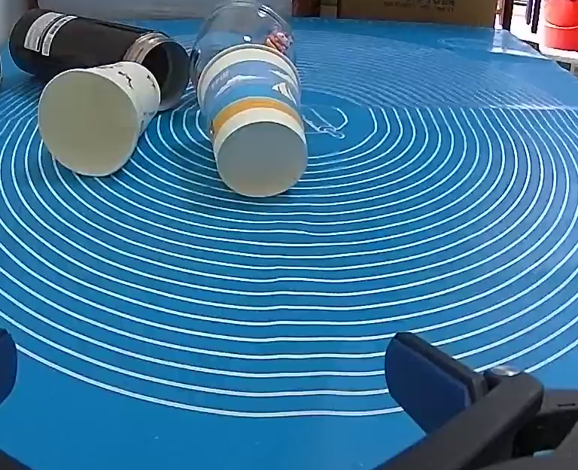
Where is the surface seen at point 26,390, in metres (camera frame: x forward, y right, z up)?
(0.201, -0.103, -0.064)

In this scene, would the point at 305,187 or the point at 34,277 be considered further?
the point at 305,187

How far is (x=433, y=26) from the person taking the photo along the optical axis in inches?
28.37

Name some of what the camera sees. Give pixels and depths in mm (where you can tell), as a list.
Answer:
- blue mat (205, 283): 265 mm
- black tumbler (92, 50): 421 mm
- white paper cup (95, 121): 330 mm
- clear plastic cup (250, 27)

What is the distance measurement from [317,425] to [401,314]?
0.240 feet

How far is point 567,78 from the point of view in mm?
564

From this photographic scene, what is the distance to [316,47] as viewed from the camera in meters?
0.600

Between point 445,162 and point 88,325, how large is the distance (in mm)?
260

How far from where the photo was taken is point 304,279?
0.886ft

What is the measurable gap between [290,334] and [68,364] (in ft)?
0.312

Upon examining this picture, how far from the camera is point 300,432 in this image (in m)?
0.196

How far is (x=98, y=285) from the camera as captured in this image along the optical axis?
0.260m

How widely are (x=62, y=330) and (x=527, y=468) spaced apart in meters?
0.212

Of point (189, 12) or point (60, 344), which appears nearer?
point (60, 344)

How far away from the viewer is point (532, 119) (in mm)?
453

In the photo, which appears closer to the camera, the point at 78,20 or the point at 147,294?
the point at 147,294

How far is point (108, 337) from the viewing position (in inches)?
9.09

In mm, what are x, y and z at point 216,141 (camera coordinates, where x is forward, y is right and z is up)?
(311, -40, 53)
